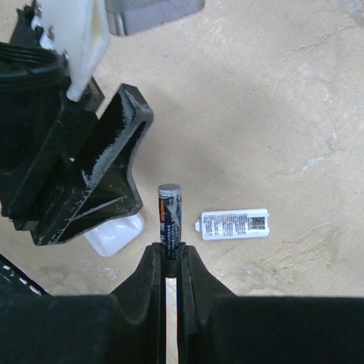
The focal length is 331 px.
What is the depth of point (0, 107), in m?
0.138
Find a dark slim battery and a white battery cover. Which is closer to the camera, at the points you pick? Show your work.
Dark slim battery: pixel (169, 214), depth: about 13.6 cm
White battery cover: pixel (233, 224), depth: about 27.7 cm
Depths: 13.6 < 27.7
Closer to the camera: dark slim battery
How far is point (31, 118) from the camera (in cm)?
14.8
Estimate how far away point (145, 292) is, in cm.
8.5
